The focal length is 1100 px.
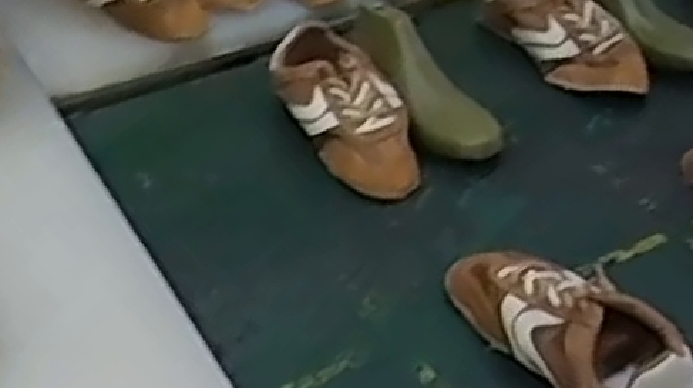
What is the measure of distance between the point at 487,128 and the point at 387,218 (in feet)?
0.474

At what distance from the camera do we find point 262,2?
3.699 ft

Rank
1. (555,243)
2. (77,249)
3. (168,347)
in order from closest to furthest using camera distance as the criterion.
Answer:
(168,347) → (77,249) → (555,243)

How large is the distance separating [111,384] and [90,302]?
85 millimetres

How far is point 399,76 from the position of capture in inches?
40.32

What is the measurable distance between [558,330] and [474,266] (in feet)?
0.332

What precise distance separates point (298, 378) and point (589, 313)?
208mm

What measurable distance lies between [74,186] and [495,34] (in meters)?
0.506

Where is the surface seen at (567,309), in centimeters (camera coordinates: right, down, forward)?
(15.1, 7.9, 76.0)

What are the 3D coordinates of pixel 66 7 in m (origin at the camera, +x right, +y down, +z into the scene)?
(-0.283, -0.188, 1.105)

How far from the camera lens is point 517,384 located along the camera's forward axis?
0.770 meters

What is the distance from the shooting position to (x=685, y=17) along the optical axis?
1.207 m

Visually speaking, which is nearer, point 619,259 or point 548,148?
point 619,259

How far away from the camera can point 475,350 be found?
0.803m

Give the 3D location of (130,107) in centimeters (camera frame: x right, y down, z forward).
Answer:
(-21.4, -8.6, 108.6)

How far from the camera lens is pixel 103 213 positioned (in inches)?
33.77

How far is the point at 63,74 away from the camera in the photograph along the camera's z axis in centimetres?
108.1

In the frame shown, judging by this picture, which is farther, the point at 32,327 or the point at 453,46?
the point at 453,46

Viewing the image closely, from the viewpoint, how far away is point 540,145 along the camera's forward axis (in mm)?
1004

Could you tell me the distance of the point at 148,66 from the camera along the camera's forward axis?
3.570ft

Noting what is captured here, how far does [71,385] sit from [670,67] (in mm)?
680

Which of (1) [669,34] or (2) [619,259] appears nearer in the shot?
(2) [619,259]

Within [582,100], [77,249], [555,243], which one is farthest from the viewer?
[582,100]
